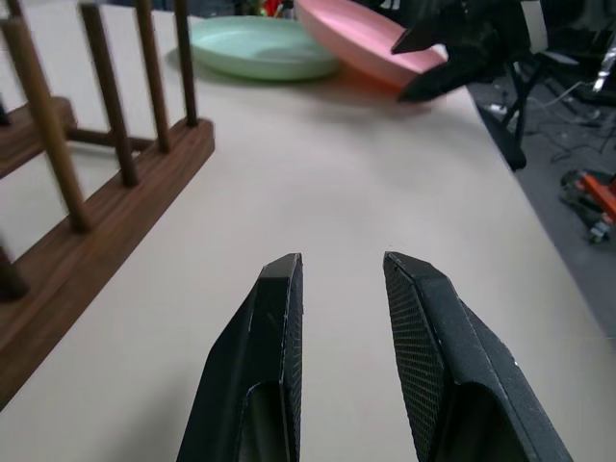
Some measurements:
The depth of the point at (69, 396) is 5 inches.
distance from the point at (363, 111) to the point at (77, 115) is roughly 9 inches
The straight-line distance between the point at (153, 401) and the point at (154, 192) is 4 inches.
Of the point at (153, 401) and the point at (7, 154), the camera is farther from the point at (7, 154).
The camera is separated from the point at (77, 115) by 11 inches.
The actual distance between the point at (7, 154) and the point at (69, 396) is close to 6 inches.
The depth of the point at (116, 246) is 6 inches.
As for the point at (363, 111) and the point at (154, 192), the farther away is the point at (363, 111).
